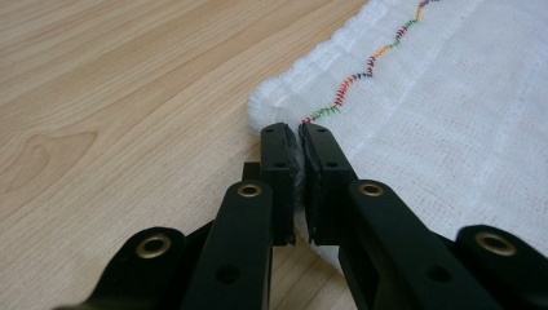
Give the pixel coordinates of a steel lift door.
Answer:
There isn't a steel lift door in this view.
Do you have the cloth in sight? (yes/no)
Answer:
yes
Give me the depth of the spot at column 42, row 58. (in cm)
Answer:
approximately 14.2cm
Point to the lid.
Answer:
I don't see the lid anywhere in the frame.
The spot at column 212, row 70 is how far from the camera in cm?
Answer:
approximately 14.5cm
